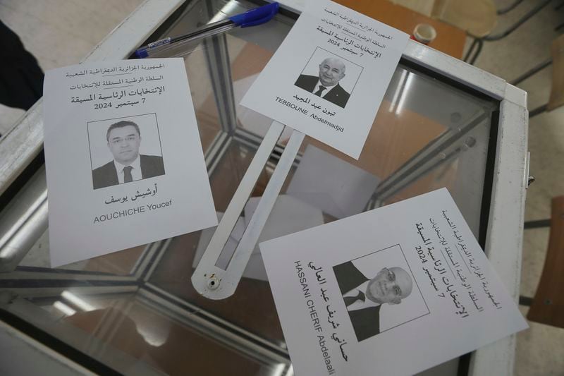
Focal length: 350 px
(1) How broad is the black and white portrait photo at (x=379, y=292)?
Solution: 72 mm
(2) camera to the ballot paper at (x=122, y=157) distance pls
Solution: 340 mm
(3) Depth reading at the white ballot paper at (x=387, y=290)?
Solution: 325 mm
(4) How wide is the white ballot paper at (x=387, y=290) from the gripper's point of view?
Solution: 151 mm
(5) What does the ballot paper at (x=122, y=157) measure across?
Solution: 153 mm
